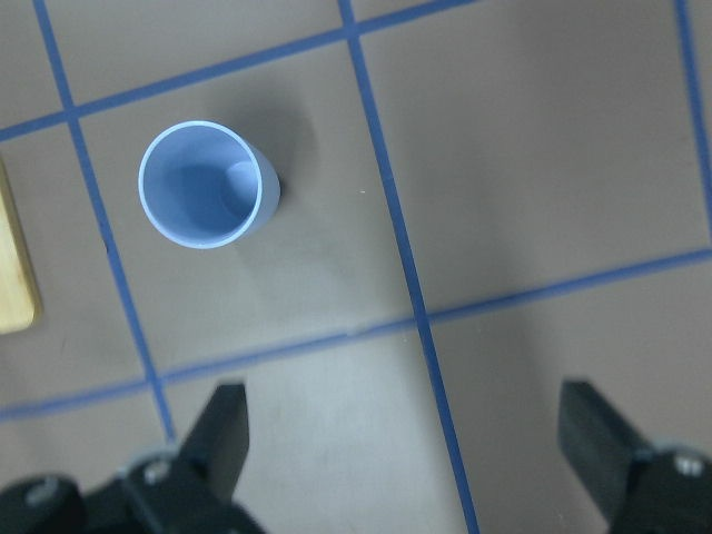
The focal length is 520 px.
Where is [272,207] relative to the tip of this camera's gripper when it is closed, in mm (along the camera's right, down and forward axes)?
(-82, -83, 236)

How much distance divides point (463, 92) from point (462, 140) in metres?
0.036

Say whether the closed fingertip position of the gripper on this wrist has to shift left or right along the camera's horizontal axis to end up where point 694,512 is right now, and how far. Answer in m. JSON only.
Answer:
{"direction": "right", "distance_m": 0.042}

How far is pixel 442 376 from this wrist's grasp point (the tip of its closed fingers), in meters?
0.286

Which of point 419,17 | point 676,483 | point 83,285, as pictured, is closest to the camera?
point 676,483

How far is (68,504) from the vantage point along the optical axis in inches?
3.69

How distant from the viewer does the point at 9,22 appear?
41.5cm

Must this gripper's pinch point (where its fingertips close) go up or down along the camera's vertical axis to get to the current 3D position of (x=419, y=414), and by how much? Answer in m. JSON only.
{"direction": "down", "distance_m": 0.088}

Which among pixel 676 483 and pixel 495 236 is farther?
pixel 495 236

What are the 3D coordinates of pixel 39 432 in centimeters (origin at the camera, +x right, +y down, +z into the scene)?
(-29.3, 15.0, 46.6)

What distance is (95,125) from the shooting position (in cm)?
42.4

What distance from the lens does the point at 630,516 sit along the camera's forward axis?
0.257 feet

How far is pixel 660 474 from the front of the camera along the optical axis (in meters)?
0.097

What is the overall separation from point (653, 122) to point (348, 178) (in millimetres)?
238

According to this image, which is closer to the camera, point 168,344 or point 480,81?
point 480,81

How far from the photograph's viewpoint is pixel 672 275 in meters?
0.412

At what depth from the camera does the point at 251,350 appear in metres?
0.443

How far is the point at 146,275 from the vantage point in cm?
43.9

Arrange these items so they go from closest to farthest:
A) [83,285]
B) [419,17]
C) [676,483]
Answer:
[676,483]
[419,17]
[83,285]

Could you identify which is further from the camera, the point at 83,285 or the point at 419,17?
the point at 83,285

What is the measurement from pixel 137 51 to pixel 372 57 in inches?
7.36

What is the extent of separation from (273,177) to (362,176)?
0.072m

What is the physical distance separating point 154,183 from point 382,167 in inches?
6.69

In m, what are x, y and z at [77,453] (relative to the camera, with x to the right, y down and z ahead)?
(-0.259, 0.169, 0.467)

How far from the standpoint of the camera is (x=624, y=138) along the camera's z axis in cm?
40.0

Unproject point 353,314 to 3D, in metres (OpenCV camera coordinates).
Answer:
(-0.010, 0.041, 0.433)

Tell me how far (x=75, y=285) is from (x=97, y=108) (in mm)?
149
